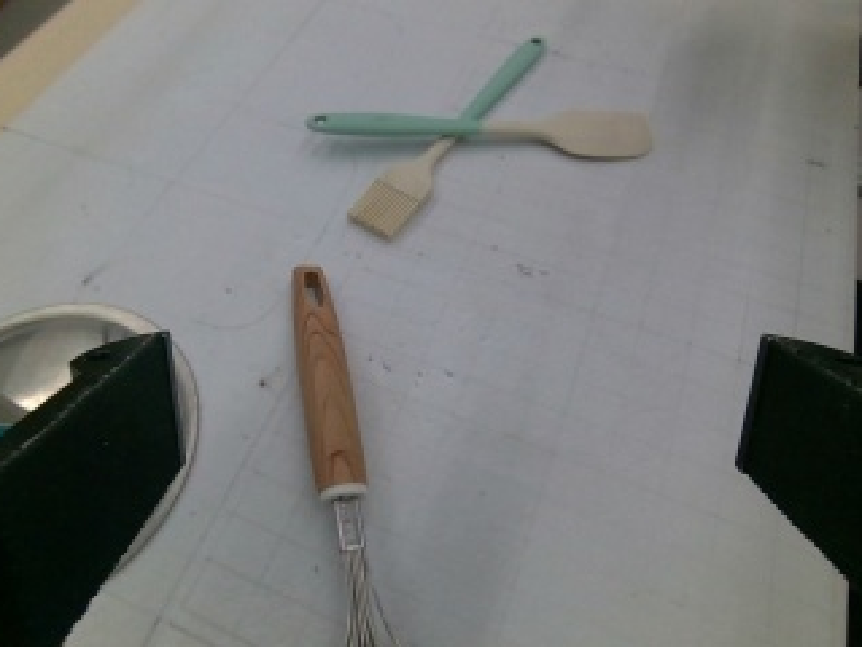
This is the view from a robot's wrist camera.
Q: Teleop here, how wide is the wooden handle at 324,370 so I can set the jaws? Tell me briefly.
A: About 0.020 meters across.
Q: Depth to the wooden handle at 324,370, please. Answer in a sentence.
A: I'd estimate 0.261 meters.
